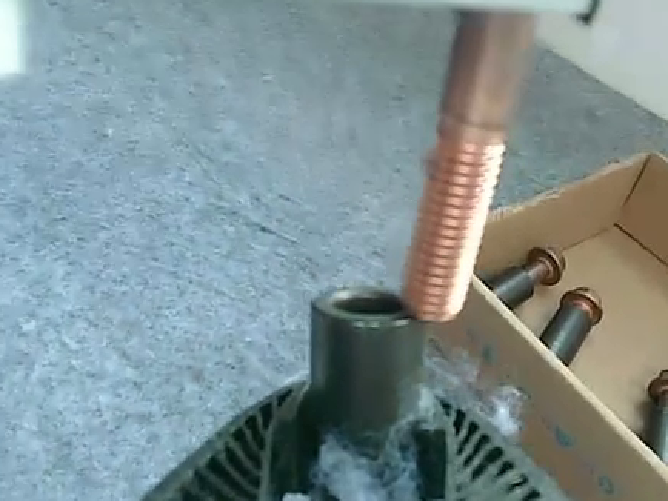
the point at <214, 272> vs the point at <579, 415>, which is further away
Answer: the point at <214, 272>
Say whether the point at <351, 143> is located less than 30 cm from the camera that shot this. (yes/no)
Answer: no
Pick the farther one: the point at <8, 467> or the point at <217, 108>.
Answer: the point at <217, 108>
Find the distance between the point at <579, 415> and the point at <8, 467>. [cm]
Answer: 20.5 cm
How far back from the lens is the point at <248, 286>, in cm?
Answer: 33.1 cm
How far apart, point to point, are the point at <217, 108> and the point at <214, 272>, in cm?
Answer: 13.8 cm
